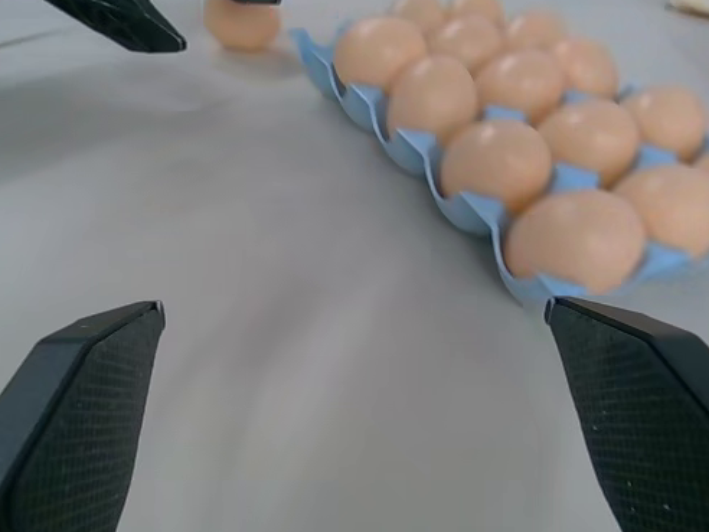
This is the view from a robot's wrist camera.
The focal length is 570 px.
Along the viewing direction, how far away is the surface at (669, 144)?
0.283 metres

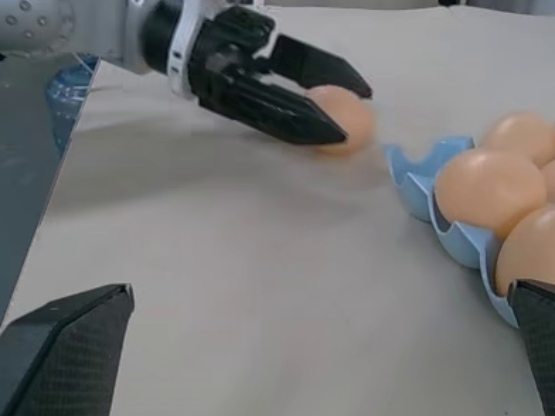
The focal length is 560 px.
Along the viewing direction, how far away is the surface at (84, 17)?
0.331 metres

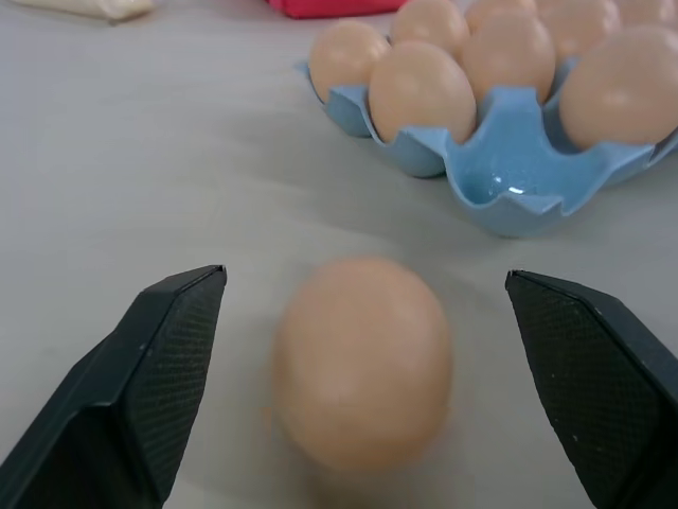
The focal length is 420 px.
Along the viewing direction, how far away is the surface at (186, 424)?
0.075 metres

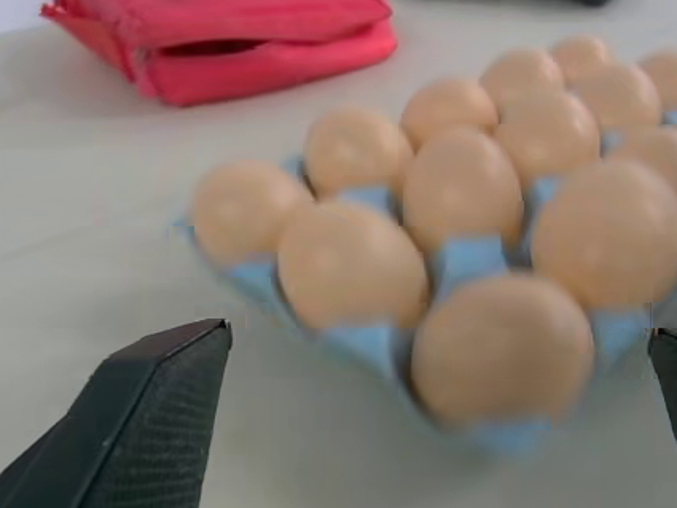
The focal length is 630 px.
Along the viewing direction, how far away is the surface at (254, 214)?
0.197 metres

